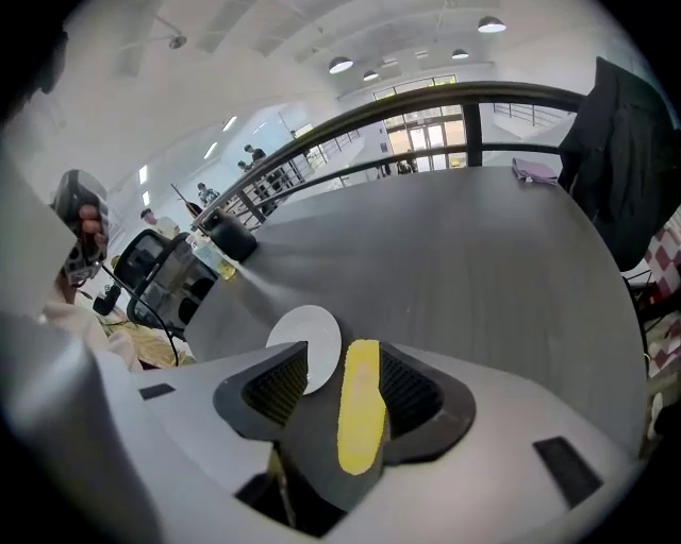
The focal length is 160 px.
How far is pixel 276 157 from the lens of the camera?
28.52 inches

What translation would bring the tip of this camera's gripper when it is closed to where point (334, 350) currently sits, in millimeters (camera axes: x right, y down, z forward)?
(0, 70, 122)

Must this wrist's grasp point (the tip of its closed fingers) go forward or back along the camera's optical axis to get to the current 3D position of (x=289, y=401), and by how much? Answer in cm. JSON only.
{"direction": "back", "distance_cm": 3.2}

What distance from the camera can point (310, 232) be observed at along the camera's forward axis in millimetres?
518

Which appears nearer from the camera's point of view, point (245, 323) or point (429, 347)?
point (429, 347)

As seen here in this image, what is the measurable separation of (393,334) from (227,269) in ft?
2.12

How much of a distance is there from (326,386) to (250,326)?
0.871ft

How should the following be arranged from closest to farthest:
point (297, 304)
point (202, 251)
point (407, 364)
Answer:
point (407, 364), point (297, 304), point (202, 251)

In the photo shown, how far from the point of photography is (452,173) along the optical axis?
1.308 ft

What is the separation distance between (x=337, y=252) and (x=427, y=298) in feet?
0.76

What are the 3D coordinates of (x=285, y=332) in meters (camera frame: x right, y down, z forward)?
(-0.104, 0.122, 0.291)

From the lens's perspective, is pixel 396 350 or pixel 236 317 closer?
pixel 396 350

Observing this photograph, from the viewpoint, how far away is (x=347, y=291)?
0.31m

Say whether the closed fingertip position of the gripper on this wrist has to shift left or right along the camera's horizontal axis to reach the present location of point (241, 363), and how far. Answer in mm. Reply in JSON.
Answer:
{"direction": "left", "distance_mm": 38}

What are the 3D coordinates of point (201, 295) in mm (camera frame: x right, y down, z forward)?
(-760, 150, 725)

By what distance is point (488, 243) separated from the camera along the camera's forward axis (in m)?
0.22

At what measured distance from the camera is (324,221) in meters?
0.52

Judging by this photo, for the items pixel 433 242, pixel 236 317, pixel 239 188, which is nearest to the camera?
pixel 433 242

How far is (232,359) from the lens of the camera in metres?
0.06

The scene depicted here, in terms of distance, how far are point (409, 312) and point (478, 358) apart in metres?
0.11

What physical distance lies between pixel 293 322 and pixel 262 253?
399mm

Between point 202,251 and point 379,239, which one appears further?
point 202,251

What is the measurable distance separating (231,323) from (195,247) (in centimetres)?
32.9

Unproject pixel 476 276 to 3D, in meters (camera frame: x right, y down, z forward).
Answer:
(0.211, 0.012, 0.206)

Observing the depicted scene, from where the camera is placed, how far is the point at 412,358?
0.07 m

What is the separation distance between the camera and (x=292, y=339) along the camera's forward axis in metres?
0.28

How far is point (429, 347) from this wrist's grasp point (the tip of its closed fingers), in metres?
0.16
